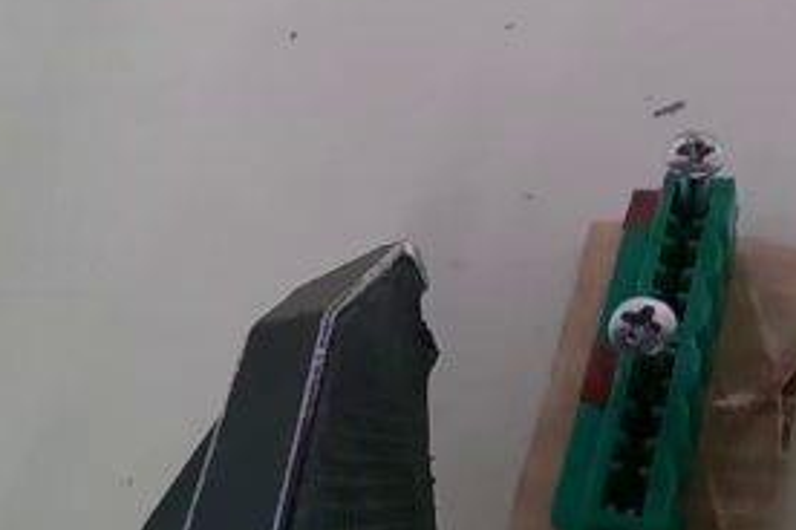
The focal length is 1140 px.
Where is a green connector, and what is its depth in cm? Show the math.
Position in the image: (630, 459)
Opposite edges: (588, 381), (704, 403)
Size in the image = √((704 − 588)² + (403 − 381)²) = 118 px
Physical size ≈ 1.1 cm
Distance = focal length × physical size ÷ size in the image = 1140 × 1.1 ÷ 118 = 10.6 cm
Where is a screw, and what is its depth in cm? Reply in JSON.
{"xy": [641, 329], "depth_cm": 10.8}
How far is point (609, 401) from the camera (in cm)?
10.7
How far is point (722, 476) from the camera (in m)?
0.110
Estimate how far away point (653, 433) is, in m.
0.105
